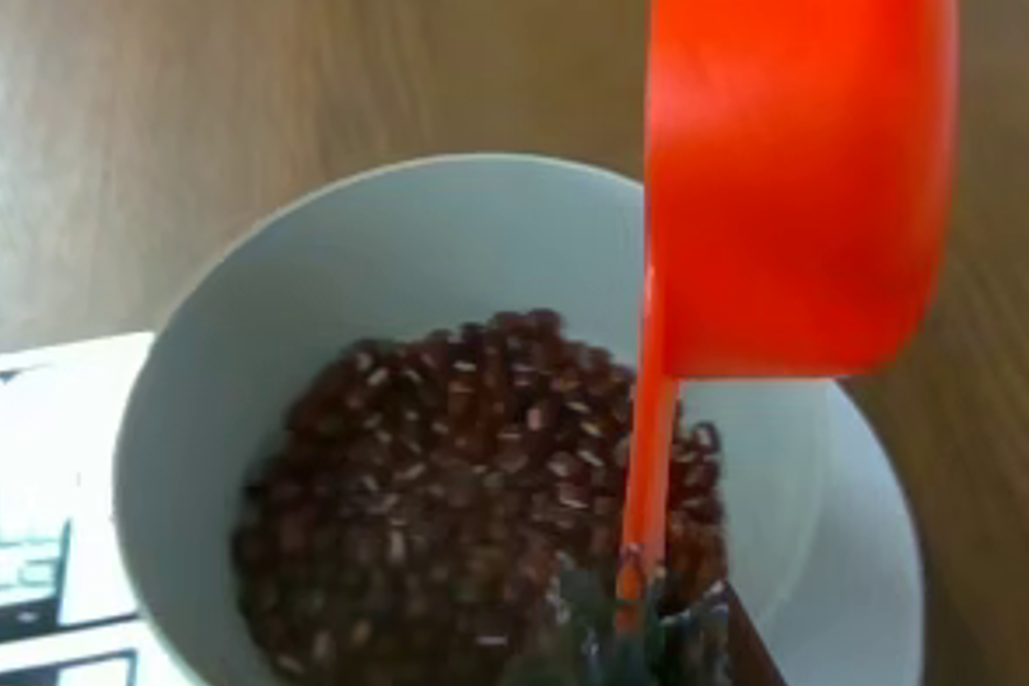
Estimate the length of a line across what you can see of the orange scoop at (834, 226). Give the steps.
Physical span: about 2.6 cm
Endpoints: (650, 217), (940, 232)
Span in the image = sqrt((940 - 650)^2 + (232 - 217)^2) = 290 px
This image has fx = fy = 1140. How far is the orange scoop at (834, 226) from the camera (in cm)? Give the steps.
Distance from the camera = focal length * physical span / span in the image = 1140 * 2.6 / 290 = 10.2 cm
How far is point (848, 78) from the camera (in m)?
0.10
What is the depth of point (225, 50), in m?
0.38
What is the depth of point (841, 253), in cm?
10.1
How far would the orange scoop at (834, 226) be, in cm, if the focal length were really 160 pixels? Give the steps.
Distance from the camera = focal length * physical span / span in the image = 160 * 2.6 / 290 = 1.4 cm
